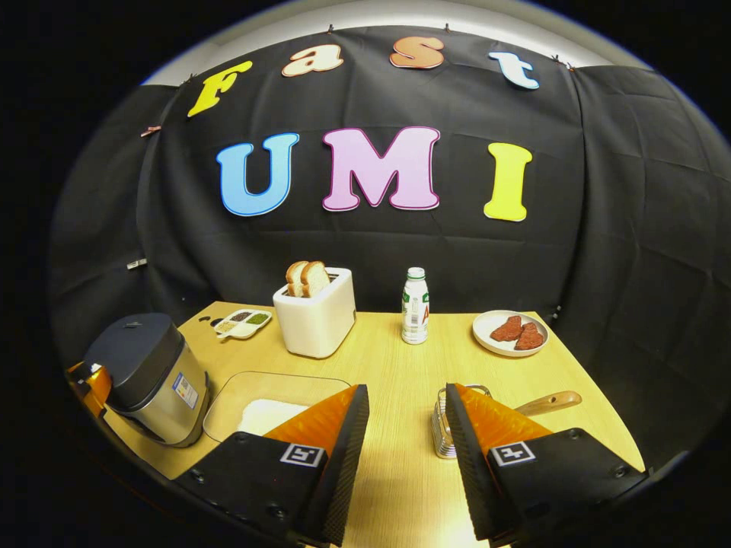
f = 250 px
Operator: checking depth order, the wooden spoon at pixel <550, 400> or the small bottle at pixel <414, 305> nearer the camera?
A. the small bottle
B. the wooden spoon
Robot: B
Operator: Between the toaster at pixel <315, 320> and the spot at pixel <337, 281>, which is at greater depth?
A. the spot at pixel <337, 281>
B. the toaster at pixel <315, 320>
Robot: A
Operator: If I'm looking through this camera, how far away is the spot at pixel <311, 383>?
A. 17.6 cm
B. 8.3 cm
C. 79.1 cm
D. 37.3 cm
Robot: D
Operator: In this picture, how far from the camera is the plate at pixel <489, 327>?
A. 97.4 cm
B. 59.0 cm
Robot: B
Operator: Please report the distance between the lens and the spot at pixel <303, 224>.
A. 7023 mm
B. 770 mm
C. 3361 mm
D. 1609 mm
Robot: B
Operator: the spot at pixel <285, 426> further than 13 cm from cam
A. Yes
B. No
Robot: B
